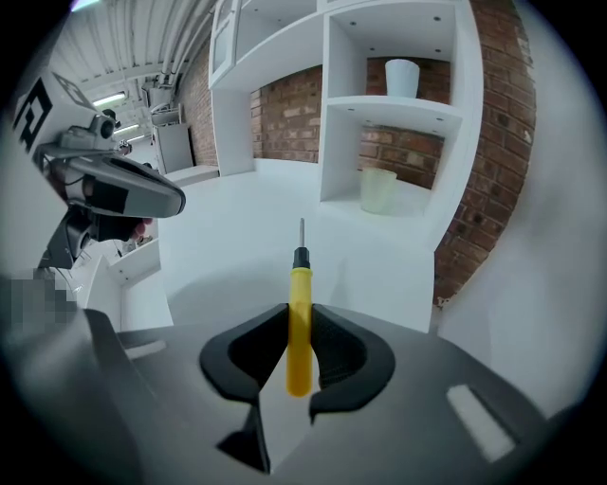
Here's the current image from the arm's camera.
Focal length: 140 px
Who's closer to the camera, the spot at pixel <206, 294> or the spot at pixel <354, 138>?
the spot at pixel <206, 294>
What is the Euclidean distance between the spot at pixel <410, 274> and the spot at pixel <224, 134>?
roughly 101.4 centimetres
Let me know the depth of the spot at pixel <225, 286>.
roughly 17.1 centimetres
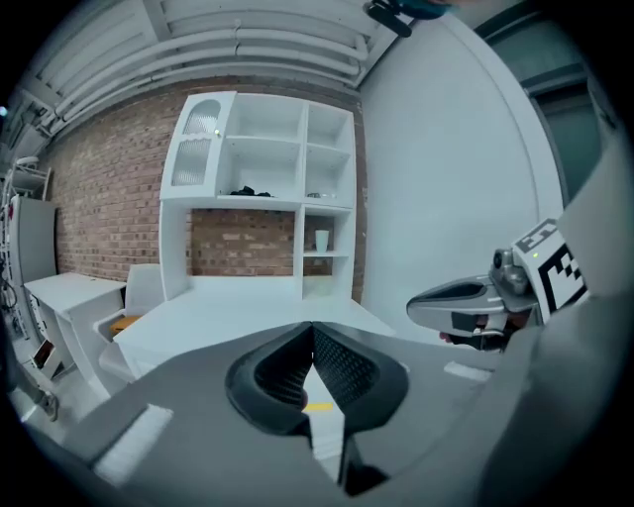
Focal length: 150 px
Who's closer to the camera, the spot at pixel <287, 213> or the spot at pixel <329, 351>?
the spot at pixel <329, 351>
What is the Euclidean distance between the spot at pixel <219, 294> and the spot at pixel <189, 230>?
roughly 49.4 centimetres
Let me know the depth of the spot at pixel <239, 150>.
roughly 70.2 centimetres
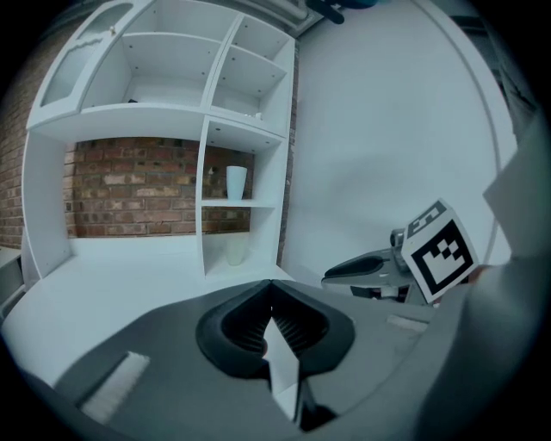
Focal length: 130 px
Who's closer to the camera, the spot at pixel <381, 194> or the spot at pixel <327, 124>?
the spot at pixel <381, 194>
What is the Euclidean distance between the spot at pixel <271, 202> and the spot at pixel <381, 194>?
roughly 48.2 centimetres
Let me know the depth of the spot at pixel <238, 282>.
roughly 40.3 centimetres
